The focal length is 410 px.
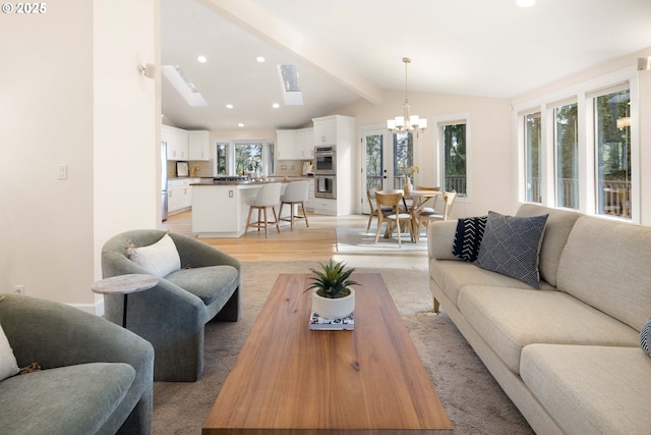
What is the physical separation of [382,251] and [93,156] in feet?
12.6

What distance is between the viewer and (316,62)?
7.39 metres

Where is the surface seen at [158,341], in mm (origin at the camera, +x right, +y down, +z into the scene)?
(-905, 671, 2225)

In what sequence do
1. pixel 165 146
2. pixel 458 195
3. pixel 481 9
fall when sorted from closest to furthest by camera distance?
pixel 481 9, pixel 458 195, pixel 165 146

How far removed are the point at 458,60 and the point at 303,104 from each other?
5291 millimetres

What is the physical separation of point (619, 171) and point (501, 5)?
7.52ft

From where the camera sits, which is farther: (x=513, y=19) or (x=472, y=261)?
(x=513, y=19)

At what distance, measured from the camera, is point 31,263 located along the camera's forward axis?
3.21 meters

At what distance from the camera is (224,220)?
7.19 m

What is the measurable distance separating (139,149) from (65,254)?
3.88 ft

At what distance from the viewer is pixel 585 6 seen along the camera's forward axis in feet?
12.1

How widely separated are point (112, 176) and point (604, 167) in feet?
17.5

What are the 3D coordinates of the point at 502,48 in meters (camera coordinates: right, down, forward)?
(2.22, -2.12, 5.16)

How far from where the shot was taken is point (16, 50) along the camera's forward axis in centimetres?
308

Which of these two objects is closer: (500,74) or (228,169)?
(500,74)

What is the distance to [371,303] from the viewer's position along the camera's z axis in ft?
7.42

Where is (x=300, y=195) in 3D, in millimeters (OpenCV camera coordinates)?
(-494, -444, 8156)

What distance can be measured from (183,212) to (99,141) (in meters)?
8.47

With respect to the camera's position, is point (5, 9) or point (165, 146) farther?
point (165, 146)

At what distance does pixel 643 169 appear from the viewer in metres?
4.12

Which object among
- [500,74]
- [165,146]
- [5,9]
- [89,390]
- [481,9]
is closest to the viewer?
[89,390]

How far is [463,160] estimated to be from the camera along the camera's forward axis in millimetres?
8219

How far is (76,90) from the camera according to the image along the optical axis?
10.3 feet
